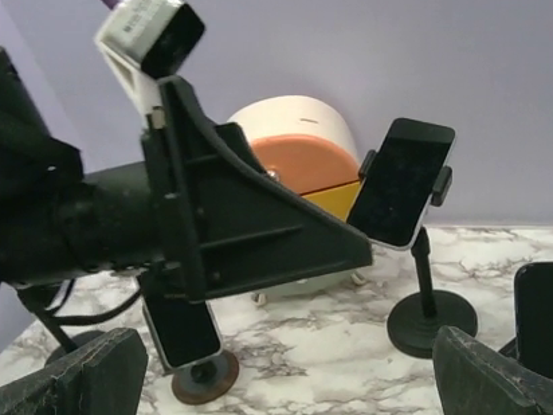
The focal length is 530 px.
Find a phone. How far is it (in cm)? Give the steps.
Location: (392, 199)
Opposite edges: (369, 166), (429, 192)
Span in the image = √((429 − 369)² + (192 − 166)²) = 65 px
Actual span ≈ 6.8 cm
Distance = focal length × actual span / span in the image = 530 × 6.8 / 65 = 55.4 cm
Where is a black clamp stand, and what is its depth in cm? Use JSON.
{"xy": [414, 324], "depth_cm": 66.3}
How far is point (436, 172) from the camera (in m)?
0.517
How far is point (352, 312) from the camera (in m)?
0.733
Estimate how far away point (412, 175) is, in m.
0.523
